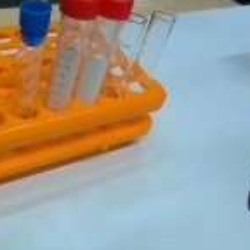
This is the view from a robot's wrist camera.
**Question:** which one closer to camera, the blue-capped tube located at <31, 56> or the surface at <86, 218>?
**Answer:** Closer: the blue-capped tube located at <31, 56>

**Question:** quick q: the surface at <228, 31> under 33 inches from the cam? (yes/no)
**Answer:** yes

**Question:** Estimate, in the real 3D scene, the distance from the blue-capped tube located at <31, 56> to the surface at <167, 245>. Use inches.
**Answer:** About 5.5 inches, straight-line.

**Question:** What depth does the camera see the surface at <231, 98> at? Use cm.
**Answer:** Estimated at 40.2 centimeters.

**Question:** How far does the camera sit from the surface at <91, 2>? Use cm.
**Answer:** 19.0 centimeters from the camera.

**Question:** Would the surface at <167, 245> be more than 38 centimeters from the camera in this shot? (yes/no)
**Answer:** no

